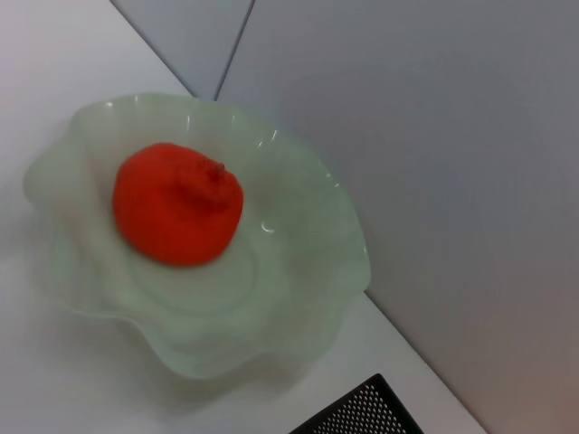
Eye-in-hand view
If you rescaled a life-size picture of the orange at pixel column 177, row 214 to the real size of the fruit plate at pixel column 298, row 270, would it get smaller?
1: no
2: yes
1: no
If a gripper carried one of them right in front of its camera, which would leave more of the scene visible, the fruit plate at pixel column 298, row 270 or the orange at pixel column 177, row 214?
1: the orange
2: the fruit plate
1: the orange
